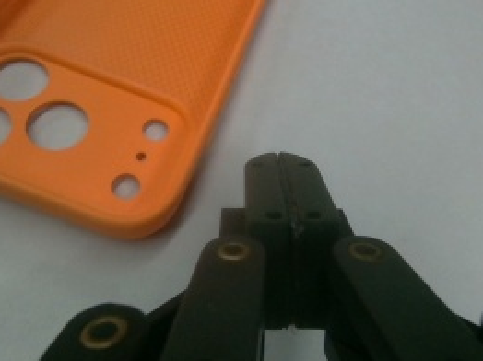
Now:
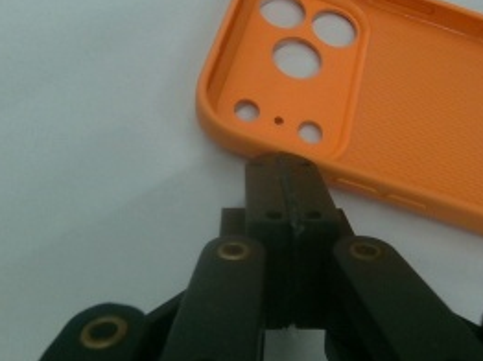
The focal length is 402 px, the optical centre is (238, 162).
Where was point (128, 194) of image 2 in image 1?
out of view
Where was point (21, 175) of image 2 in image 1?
out of view
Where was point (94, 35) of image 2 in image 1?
out of view
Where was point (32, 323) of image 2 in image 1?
out of view
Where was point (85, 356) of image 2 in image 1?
on the gripper
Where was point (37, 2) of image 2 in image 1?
out of view
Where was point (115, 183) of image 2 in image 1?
out of view
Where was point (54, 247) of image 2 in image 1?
out of view
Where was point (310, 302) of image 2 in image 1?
on the gripper
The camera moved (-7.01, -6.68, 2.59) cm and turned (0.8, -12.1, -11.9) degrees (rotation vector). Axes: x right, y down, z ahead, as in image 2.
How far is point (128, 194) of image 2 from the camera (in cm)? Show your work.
In image 1: out of view, so can't triangulate
Depth by eye ≈ 11.1 cm
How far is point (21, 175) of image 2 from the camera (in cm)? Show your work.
In image 1: out of view, so can't triangulate
Depth by eye ≈ 11.0 cm
